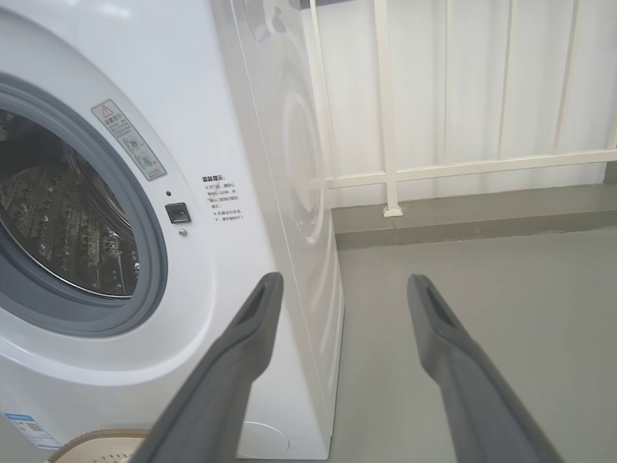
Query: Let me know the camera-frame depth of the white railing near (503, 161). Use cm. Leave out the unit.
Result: 110.7
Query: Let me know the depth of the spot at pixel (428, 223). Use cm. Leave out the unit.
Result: 112.9
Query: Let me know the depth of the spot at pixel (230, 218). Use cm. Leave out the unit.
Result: 32.3
